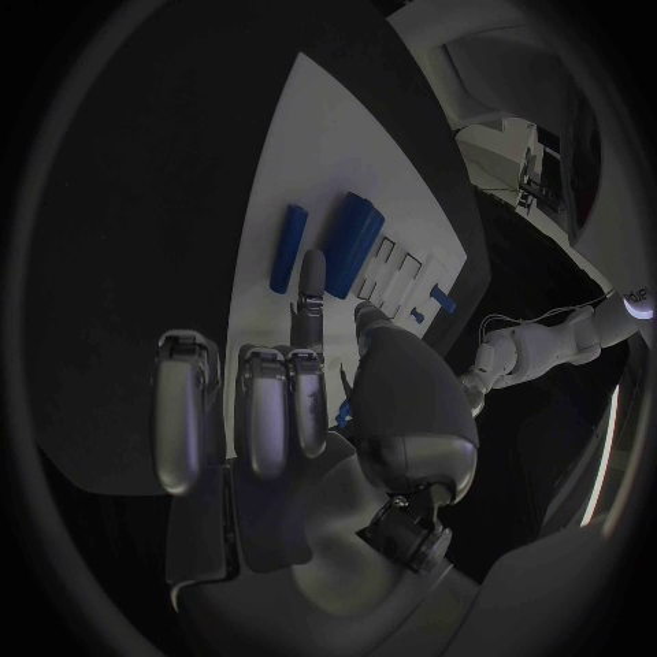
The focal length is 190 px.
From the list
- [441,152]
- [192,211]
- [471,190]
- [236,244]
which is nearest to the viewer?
[192,211]

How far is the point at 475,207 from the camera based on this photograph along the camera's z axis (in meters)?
0.238

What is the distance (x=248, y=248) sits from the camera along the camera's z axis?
11.7 centimetres

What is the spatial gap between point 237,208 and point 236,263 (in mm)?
32

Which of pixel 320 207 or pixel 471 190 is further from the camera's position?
pixel 471 190

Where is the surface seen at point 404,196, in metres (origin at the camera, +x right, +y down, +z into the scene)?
(0.081, -0.107, 0.158)

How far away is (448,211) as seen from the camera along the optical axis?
203 mm

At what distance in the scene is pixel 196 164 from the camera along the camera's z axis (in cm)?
7.6

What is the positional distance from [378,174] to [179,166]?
0.484 feet

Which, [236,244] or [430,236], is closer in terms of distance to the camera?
[236,244]

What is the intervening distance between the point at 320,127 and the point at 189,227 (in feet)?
0.332

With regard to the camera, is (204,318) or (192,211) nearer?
(192,211)

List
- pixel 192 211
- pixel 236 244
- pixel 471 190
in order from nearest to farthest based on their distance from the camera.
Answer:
1. pixel 192 211
2. pixel 236 244
3. pixel 471 190

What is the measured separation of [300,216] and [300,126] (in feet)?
0.164

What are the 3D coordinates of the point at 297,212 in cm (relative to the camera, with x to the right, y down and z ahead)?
(-1.7, -5.9, 10.7)

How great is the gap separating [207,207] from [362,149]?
0.383 ft

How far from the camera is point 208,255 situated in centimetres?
10.7

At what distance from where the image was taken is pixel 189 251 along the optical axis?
0.325 feet

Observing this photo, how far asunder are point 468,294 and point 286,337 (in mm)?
541

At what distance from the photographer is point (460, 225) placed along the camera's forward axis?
0.236m

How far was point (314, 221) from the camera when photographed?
0.131m

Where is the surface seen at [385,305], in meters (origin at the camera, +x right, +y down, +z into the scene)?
(0.069, -0.020, 0.202)

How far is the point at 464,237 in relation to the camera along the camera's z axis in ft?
0.861
